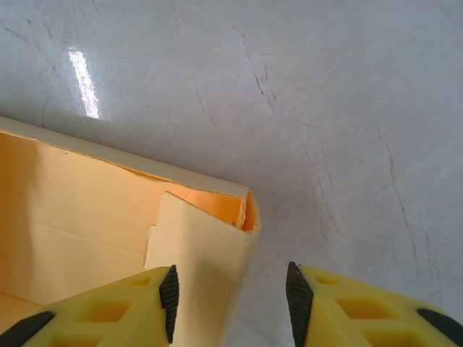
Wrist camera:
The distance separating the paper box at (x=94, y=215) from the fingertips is 0.087 meters.
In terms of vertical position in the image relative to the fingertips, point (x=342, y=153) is further up.
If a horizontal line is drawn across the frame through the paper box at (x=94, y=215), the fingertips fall below it.
